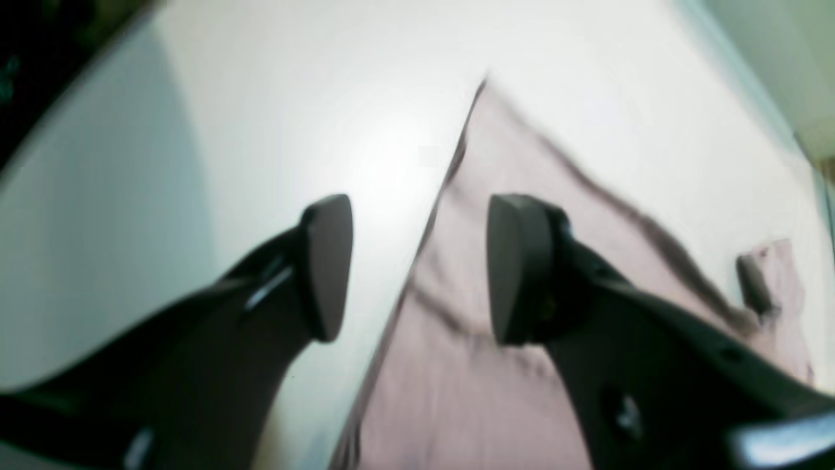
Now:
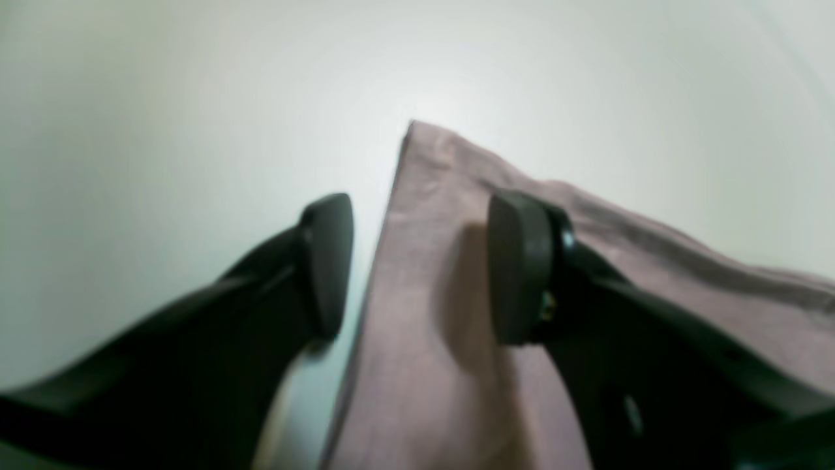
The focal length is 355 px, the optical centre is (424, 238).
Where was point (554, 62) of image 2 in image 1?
[544, 90]
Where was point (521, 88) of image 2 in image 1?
[531, 94]
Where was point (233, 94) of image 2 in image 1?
[433, 54]
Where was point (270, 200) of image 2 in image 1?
[442, 95]
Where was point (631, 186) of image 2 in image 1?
[566, 145]
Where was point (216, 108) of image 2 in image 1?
[427, 56]
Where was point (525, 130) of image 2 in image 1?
[531, 110]
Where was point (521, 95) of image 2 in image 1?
[531, 97]
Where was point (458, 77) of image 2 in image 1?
[510, 81]
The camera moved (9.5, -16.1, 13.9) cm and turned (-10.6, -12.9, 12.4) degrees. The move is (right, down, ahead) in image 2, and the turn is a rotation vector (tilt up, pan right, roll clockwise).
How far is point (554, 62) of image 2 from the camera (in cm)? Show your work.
In image 1: (544, 90)
Lens distortion: small
With the camera's turn undone = (544, 90) rotated by (10.6, 12.9, -12.4) degrees = (610, -55)
Parallax in y = -55 - 62 = -117 px
Pixels from centre = -55 - 238 = -293 px
Depth = (focal length × move down - pixels from centre × move ahead) / parallax = (355 × (-16.1) - (-293) × 13.9) / (-117) = (-5715.5 - (-4072.7)) / (-117) = -1642.8 / (-117) = 14.0 cm
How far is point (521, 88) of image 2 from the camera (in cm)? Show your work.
In image 1: (531, 94)
Lens distortion: small
With the camera's turn undone = (531, 94) rotated by (10.6, 12.9, -12.4) degrees = (594, -44)
Parallax in y = -44 - 88 = -132 px
Pixels from centre = -44 - 238 = -282 px
Depth = (focal length × move down - pixels from centre × move ahead) / parallax = (355 × (-16.1) - (-282) × 13.9) / (-132) = (-5715.5 - (-3919.8)) / (-132) = -1795.7 / (-132) = 13.6 cm
